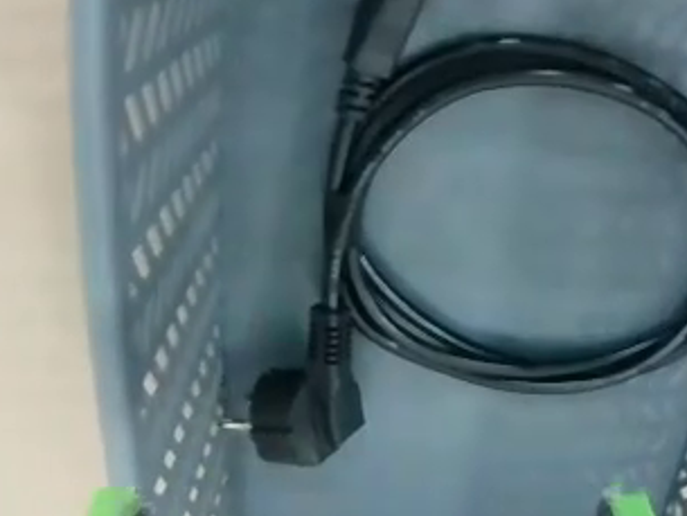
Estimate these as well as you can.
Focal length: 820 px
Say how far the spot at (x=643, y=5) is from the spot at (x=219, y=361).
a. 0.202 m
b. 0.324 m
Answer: a
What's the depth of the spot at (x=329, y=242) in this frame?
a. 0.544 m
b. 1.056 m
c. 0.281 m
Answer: c
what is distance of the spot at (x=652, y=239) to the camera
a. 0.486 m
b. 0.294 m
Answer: b
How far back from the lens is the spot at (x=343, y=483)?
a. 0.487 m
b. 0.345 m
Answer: b
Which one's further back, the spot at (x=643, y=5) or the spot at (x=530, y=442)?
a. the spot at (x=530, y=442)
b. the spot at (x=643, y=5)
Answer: a
